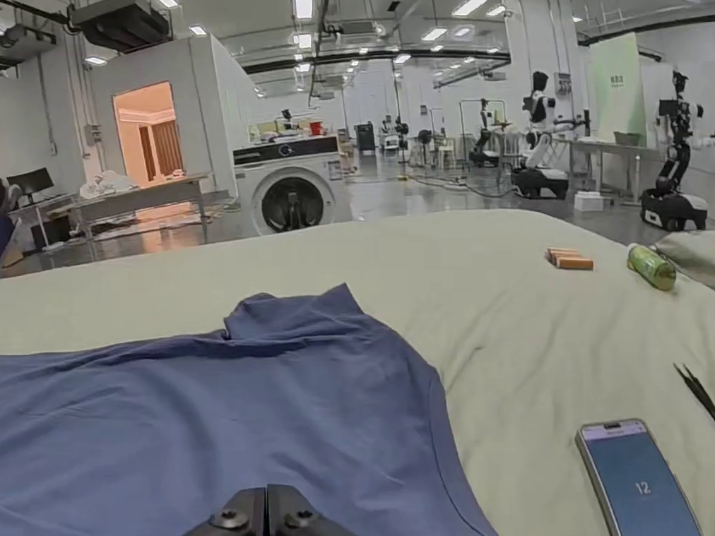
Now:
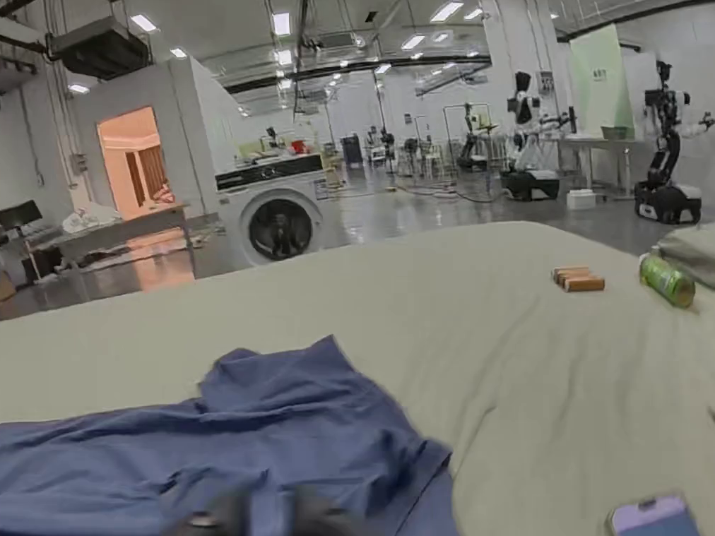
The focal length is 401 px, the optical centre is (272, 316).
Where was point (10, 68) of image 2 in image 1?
[30, 37]
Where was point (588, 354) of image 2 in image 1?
[570, 315]
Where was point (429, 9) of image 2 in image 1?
[452, 3]
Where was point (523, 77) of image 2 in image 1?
[540, 77]
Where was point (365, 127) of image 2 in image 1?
[380, 115]
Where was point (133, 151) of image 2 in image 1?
[147, 125]
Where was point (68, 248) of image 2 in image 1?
[80, 215]
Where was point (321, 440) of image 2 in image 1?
[334, 362]
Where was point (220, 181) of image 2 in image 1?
[237, 156]
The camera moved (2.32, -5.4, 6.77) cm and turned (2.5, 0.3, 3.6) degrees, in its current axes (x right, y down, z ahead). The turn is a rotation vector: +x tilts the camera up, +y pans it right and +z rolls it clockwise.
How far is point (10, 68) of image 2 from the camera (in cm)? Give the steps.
In image 1: (30, 37)
Lens distortion: too large to triangulate
Depth ≈ 454.2 cm
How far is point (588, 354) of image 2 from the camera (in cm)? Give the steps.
In image 1: (570, 315)
Lens distortion: too large to triangulate
Depth ≈ 39.4 cm
